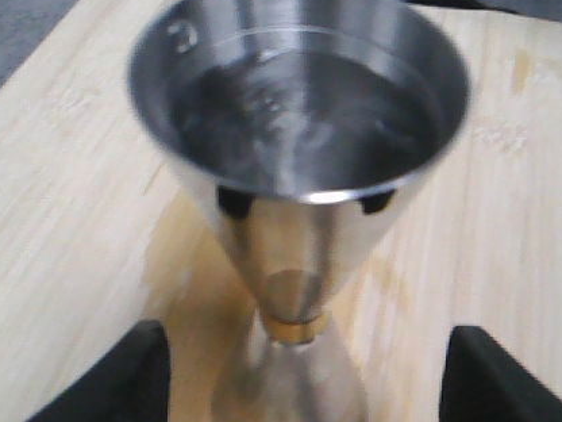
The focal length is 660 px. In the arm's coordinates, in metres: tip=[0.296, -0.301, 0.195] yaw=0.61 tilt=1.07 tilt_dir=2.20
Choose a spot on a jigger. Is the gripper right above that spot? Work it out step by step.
Jigger: at (300, 99)
Going straight down, the gripper lands at: (309, 369)
Error right in the picture: about -0.002 m
Error up in the picture: about 0.028 m
Picture right, in the arm's axes = (cos(yaw), sin(yaw)) = (cos(0.61), sin(0.61)) = (0.820, 0.573)
Picture up, in the arm's axes = (-sin(yaw), cos(yaw)) = (-0.573, 0.820)
Move = error right * picture right + error up * picture up = -0.002 * (0.820, 0.573) + 0.028 * (-0.573, 0.820) = (-0.018, 0.022) m
Target = tip + move = (0.296, -0.301) + (-0.018, 0.022) = (0.278, -0.279) m
Length of the move = sqrt((-0.018)^2 + 0.022^2) = 0.028 m
Lined up (within 0.02 m)? 0.028 >= 0.02, so no
